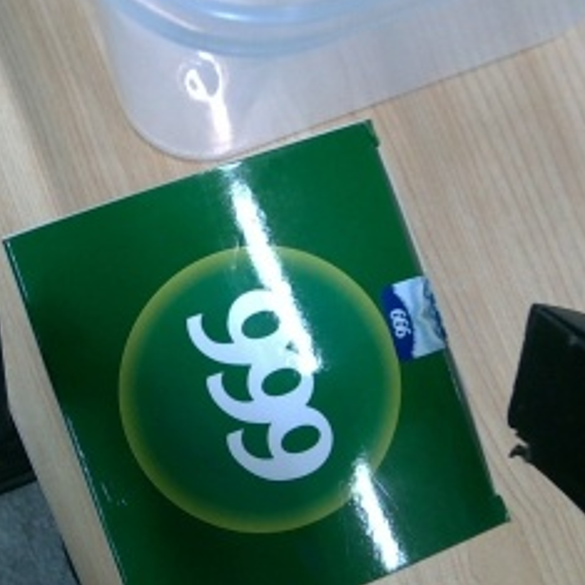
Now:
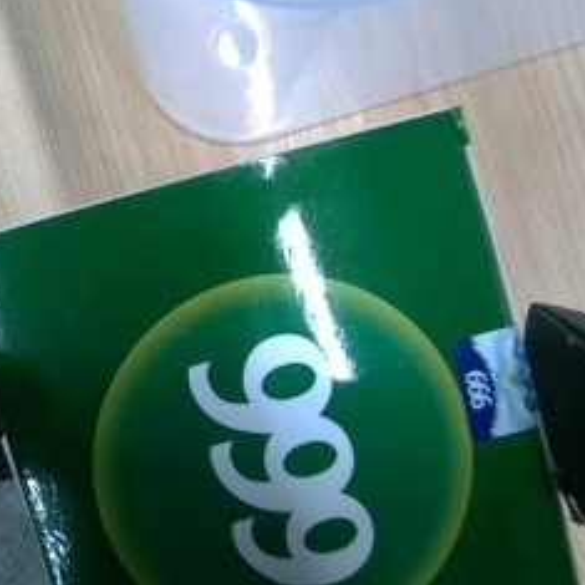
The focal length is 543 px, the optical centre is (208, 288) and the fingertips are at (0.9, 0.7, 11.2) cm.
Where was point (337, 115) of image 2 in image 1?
[288, 133]
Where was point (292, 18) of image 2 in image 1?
[247, 58]
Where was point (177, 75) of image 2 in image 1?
[154, 106]
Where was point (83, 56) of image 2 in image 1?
[72, 93]
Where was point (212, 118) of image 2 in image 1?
[184, 140]
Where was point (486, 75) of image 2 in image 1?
[407, 95]
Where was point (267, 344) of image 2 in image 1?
[243, 297]
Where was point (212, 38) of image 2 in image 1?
[180, 74]
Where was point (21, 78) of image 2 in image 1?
[20, 114]
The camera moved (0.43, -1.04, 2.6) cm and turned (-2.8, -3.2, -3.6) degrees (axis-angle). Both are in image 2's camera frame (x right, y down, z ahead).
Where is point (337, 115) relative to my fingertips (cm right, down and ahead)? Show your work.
Same point in image 1: (288, 133)
Lens distortion: small
Corrected for the turn = (288, 133) rotated by (2.8, 3.2, 3.6) degrees = (331, 109)
Disparity in x = 331 - 337 = -6 px, too small to triangulate
Depth ≈ 15.1 cm
Right of the camera = (x - centre x) * depth / focal length = (337 - 208) * 15.1 / 543 = 3.6 cm
Down from the camera = (y - centre y) * depth / focal length = (115 - 288) * 15.1 / 543 = -4.8 cm
From the fingertips = (right, down, depth) - fingertips = (3.6, -4.8, 15.1) - (0.9, 0.7, 11.2) = (2.7, -5.5, 3.9) cm
Would the fingertips close on that exact spot? no
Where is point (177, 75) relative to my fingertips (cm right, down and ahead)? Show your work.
Same point in image 1: (154, 106)
Lens distortion: small
Corrected for the turn = (154, 106) rotated by (2.8, 3.2, 3.6) degrees = (196, 75)
Disparity in x = 196 - 177 = 19 px
Pixels from centre = 196 - 208 = -12 px
Depth = (focal length * move right - pixels from centre * move ahead) / disparity = (543 * 0.43 - (-12) * 2.6) / 19 = (233.49 - (-31.2)) / 19 = 264.69 / 19 = 13.9 cm
Right of the camera = (x - centre x) * depth / focal length = (177 - 208) * 13.9 / 543 = -0.8 cm
Down from the camera = (y - centre y) * depth / focal length = (75 - 288) * 13.9 / 543 = -5.5 cm
From the fingertips = (right, down, depth) - fingertips = (-0.8, -5.5, 13.9) - (0.9, 0.7, 11.2) = (-1.7, -6.2, 2.7) cm
Would the fingertips close on that exact spot? no
